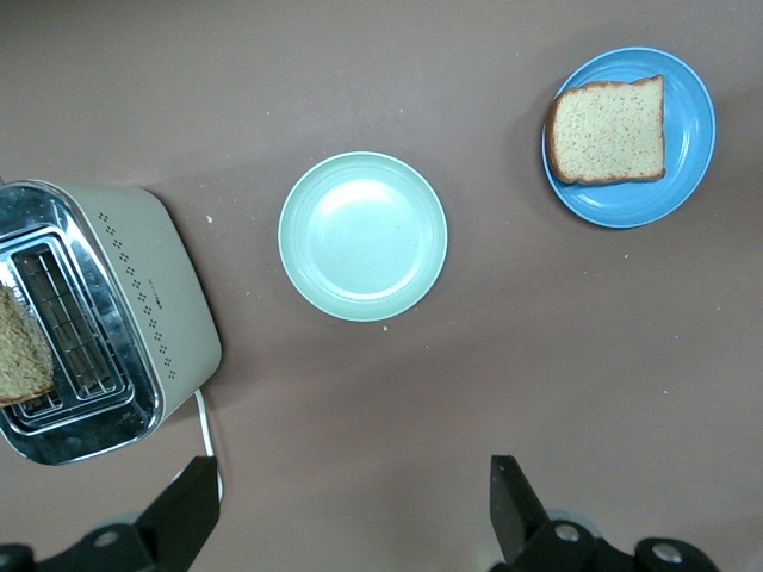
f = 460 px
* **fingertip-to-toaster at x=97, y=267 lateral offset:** 23.6 centimetres left
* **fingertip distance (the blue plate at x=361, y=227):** 41.9 centimetres
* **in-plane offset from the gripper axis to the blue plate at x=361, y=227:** 1.9 centimetres left and 10.5 centimetres up
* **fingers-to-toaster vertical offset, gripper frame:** 6.2 centimetres up
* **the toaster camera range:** 39.0 centimetres
